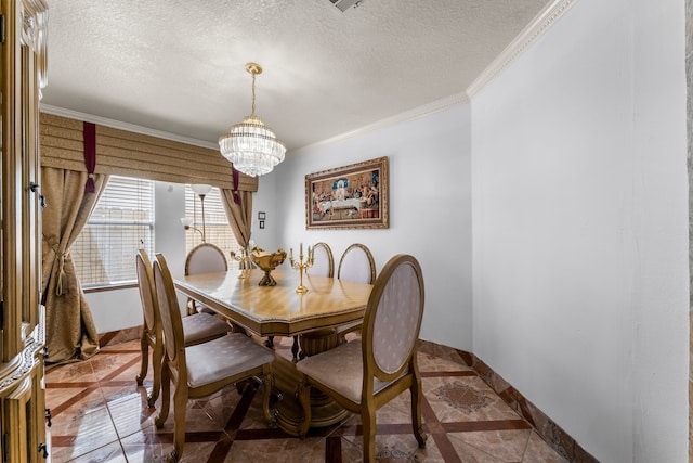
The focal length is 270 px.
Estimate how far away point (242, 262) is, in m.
2.598
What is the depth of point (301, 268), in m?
1.918
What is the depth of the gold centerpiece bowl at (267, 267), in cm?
215.4
